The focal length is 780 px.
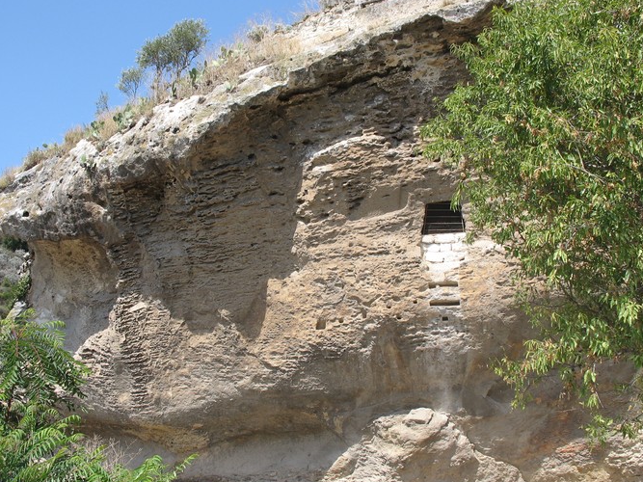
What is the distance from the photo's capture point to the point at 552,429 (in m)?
8.13

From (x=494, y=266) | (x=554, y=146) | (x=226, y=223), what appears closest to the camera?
(x=554, y=146)

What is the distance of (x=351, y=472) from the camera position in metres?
8.91

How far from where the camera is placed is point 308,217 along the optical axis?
29.5 feet

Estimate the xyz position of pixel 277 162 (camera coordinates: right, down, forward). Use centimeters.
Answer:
(-53, -93, 926)

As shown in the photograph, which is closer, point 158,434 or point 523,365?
point 523,365

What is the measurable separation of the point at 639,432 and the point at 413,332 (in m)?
2.41

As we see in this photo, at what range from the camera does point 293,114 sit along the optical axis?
9100 mm

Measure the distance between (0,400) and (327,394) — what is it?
11.4 ft

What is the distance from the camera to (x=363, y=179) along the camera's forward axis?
874 cm

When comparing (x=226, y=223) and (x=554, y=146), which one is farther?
(x=226, y=223)

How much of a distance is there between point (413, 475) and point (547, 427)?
1.49 metres

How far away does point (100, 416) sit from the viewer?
10410 millimetres

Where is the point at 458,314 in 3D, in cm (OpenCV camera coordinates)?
(144, 77, 821)

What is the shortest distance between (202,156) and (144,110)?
4.72 ft

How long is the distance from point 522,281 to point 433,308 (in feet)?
5.49

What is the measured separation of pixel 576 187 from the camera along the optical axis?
594 cm

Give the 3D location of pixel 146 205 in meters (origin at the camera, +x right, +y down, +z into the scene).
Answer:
(-2.28, -0.46, 10.09)

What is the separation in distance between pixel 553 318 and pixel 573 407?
222 centimetres

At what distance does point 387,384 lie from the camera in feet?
28.5

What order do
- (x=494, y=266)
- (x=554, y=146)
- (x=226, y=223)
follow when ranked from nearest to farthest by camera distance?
(x=554, y=146) < (x=494, y=266) < (x=226, y=223)

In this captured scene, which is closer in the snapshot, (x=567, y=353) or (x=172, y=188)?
(x=567, y=353)

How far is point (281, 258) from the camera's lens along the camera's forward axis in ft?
30.2
